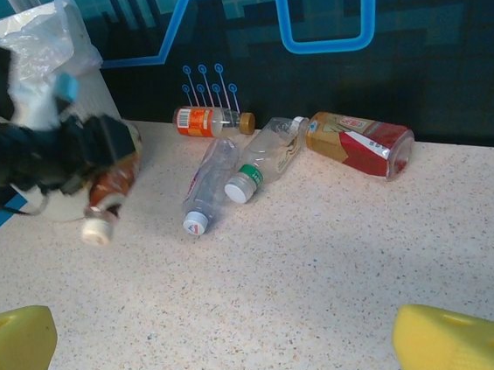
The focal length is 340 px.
**What distance is the green-cap bottle at <264, 162> from the robot's fingertips (centimetres)?**
43.8 cm.

**is the gripper right of the red-label bottle at <360, 143>
(yes/no)**
no

**How far forward is the red-label bottle at <360, 143>, measured from the fingertips along where the gripper points (centimetres)?**
The red-label bottle at <360, 143> is 37.5 cm ahead.

